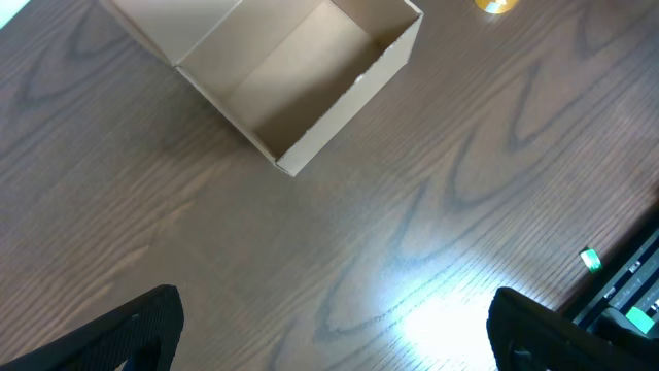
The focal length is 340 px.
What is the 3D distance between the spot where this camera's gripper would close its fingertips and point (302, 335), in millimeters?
316

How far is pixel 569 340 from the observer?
0.209ft

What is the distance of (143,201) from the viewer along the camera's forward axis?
40.3cm

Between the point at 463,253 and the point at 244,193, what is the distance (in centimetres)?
26.1

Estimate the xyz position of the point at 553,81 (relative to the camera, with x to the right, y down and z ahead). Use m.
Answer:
(0.258, -0.121, 0.385)

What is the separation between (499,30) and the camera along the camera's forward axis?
1.295 ft

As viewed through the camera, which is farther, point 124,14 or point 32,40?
point 32,40

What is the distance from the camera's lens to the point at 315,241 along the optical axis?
1.268 feet

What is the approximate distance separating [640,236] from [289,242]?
38.6cm

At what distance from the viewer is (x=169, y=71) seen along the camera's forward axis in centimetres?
41.6

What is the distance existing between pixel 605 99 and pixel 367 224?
0.310 m

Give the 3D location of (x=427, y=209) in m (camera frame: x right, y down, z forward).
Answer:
(0.110, 0.027, 0.382)

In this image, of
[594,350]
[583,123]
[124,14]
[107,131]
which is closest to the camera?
[594,350]

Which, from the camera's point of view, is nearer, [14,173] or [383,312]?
[383,312]

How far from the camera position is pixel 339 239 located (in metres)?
0.385

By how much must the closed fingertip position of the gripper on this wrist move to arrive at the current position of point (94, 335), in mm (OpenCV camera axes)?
(-45, -5, -31)

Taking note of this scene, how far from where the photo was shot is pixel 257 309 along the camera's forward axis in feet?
1.259

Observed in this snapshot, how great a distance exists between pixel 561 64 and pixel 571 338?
1.402 feet

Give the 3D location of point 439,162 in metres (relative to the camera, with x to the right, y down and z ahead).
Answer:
(0.124, -0.027, 0.386)

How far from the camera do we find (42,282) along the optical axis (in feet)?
1.316

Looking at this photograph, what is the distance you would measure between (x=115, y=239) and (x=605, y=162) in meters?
0.579

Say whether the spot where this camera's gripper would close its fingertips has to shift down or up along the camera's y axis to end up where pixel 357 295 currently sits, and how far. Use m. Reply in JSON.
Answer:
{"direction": "down", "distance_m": 0.090}

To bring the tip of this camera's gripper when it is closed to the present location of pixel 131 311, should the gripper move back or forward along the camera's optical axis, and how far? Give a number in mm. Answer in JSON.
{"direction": "back", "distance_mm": 20}

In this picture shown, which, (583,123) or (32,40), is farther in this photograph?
(32,40)

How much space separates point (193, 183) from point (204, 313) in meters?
0.153

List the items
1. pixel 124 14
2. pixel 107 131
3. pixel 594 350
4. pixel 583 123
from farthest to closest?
pixel 107 131
pixel 583 123
pixel 124 14
pixel 594 350

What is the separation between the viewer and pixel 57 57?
42.7 centimetres
